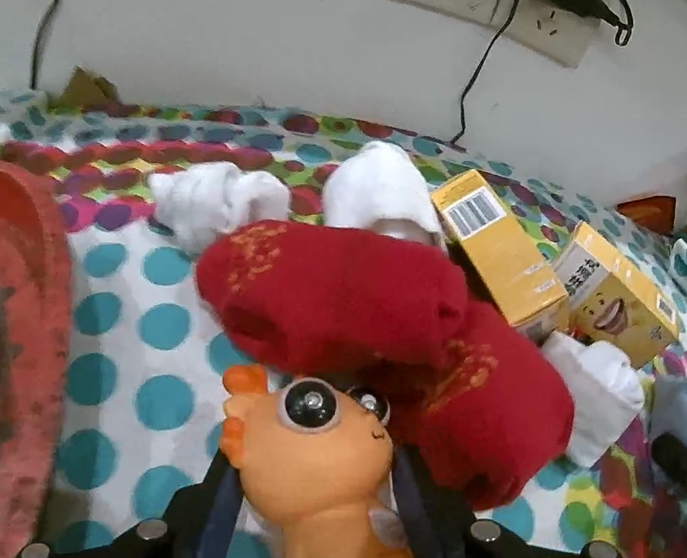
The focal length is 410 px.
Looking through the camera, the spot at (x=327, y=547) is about 7.8 cm away.
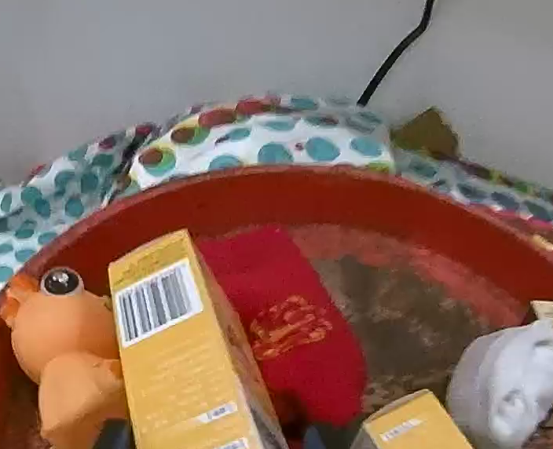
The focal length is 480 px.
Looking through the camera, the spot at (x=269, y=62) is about 37.9 cm away.
